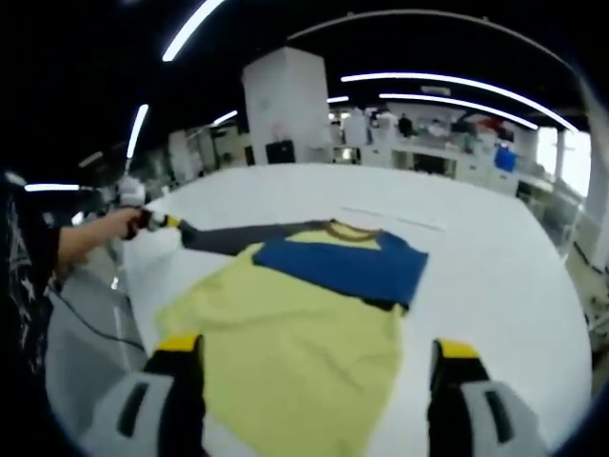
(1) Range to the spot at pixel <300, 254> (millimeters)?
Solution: The depth is 378 mm.
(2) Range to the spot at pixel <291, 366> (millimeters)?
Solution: The depth is 200 mm.
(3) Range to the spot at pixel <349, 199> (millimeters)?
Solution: The depth is 619 mm.
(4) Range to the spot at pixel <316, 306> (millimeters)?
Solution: The depth is 274 mm.
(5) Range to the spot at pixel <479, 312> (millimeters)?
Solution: The depth is 211 mm.
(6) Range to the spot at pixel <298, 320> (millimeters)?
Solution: The depth is 256 mm.
